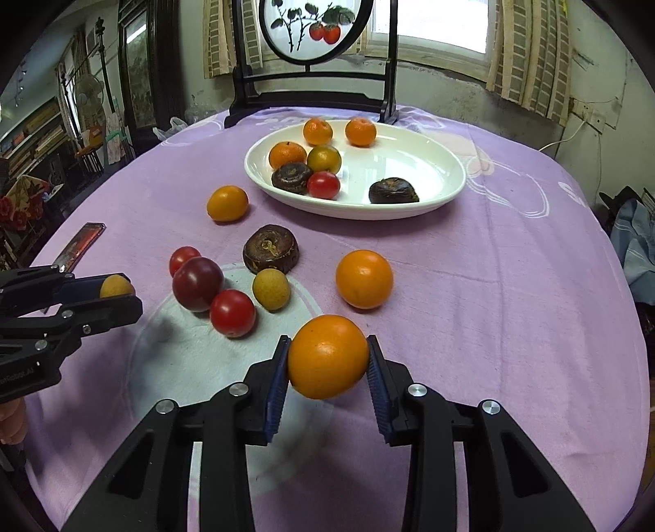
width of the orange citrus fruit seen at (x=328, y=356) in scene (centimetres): 3.5
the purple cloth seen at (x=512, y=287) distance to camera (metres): 0.177
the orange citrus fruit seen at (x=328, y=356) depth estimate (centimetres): 9.8
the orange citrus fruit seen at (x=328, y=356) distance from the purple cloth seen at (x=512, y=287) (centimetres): 17.9
